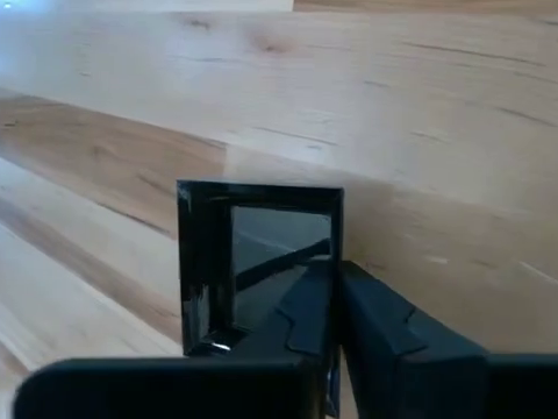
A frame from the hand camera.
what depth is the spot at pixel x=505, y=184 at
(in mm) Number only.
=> 86
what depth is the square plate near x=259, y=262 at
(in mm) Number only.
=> 128
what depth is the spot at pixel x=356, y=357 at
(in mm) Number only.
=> 82
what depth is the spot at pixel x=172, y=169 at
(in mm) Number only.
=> 157
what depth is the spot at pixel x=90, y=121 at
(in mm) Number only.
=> 190
